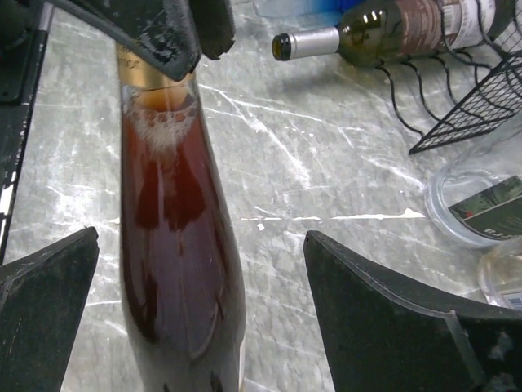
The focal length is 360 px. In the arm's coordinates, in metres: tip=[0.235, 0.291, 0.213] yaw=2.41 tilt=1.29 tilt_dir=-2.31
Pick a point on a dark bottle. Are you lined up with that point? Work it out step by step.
Dark bottle: at (391, 28)
Spot straight below the gripper: (198, 300)
Offset right in the image ≈ 0.202 m
Offset up in the image ≈ 0.274 m
Image right, in the arm's axes = (cos(yaw), sin(yaw)) = (cos(2.41), sin(2.41)) = (-0.744, 0.668)
Image up, in the arm's axes = (-sin(yaw), cos(yaw)) = (-0.668, -0.744)
Move = offset right * image right + offset up * image up = 0.202 * (-0.744, 0.668) + 0.274 * (-0.668, -0.744) = (-0.333, -0.069) m
Goal = tip + move = (0.235, 0.291) + (-0.333, -0.069) = (-0.098, 0.222) m
Length of the move = sqrt((-0.333)^2 + (-0.069)^2) = 0.340 m
Lined up (within 0.02 m)? 0.340 >= 0.02, so no
